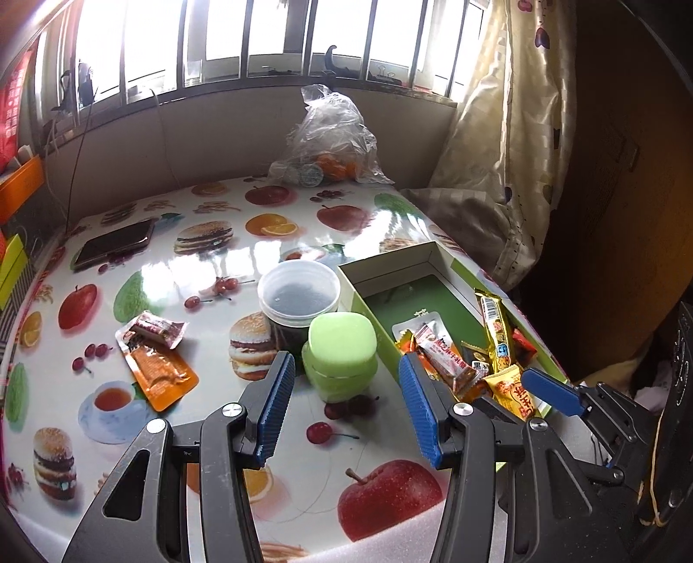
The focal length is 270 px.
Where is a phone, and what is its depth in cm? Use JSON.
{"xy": [133, 237], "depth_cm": 32.3}
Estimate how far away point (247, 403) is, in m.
0.08
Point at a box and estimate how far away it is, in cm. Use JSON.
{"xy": [388, 286], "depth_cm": 31.1}
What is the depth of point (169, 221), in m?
0.38
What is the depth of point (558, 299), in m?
0.70
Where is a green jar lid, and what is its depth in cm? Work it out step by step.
Location: (342, 343)
Edge pixels: (308, 344), (376, 344)
Apparent size = 376 − 308 = 68 px
True size ≈ 4.6 cm
Distance = focal length × true size ÷ apparent size = 270 × 4.6 ÷ 68 = 18.3 cm
